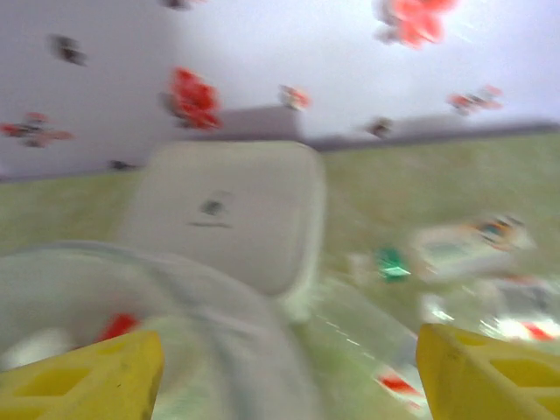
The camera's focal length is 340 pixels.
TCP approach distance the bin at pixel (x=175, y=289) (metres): 0.071
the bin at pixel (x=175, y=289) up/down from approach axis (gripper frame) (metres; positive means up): -0.036
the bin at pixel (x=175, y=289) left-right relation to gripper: left
